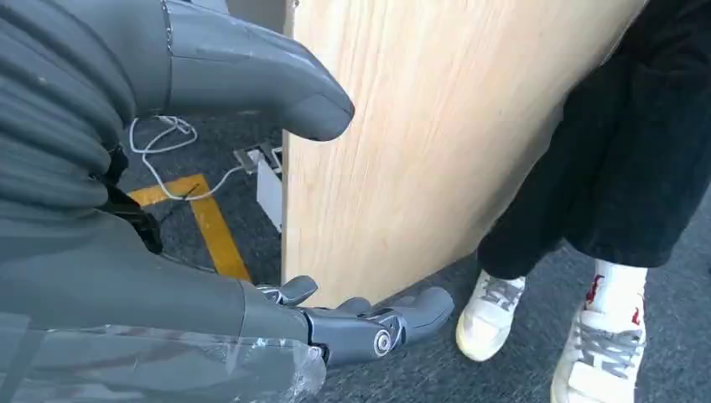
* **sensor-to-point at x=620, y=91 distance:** 53.3 centimetres
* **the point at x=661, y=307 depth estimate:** 111.4 centimetres
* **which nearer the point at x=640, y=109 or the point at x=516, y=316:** the point at x=640, y=109
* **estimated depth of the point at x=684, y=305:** 114.1 centimetres
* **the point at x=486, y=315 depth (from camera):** 88.1 centimetres
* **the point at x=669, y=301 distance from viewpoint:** 113.4 centimetres
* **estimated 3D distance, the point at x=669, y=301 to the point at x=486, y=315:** 71.9 centimetres
